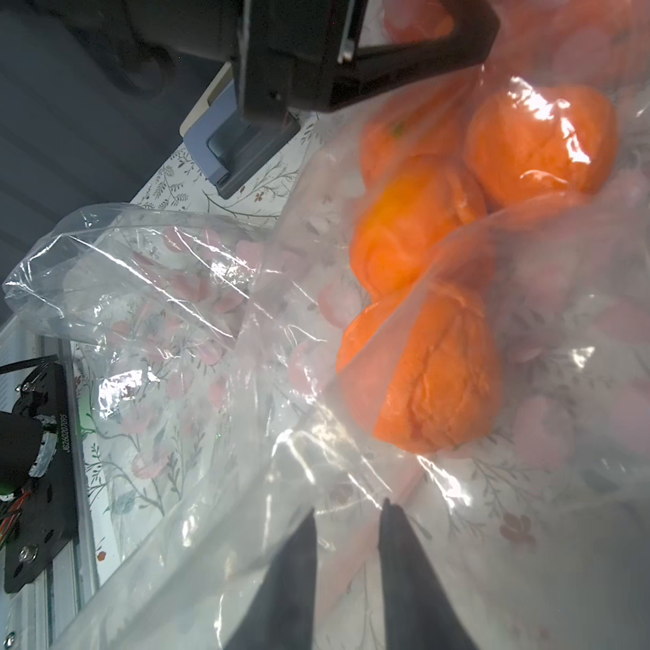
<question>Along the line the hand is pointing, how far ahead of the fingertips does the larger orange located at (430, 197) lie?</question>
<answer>Approx. 12 cm.</answer>
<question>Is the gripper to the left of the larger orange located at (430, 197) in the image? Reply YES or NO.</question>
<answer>YES.</answer>
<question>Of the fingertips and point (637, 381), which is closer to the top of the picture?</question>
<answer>Point (637, 381).</answer>
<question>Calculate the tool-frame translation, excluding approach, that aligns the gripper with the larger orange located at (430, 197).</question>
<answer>4 cm to the right, 6 cm up.</answer>
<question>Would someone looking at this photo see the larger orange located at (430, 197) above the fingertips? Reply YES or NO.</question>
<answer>YES.</answer>
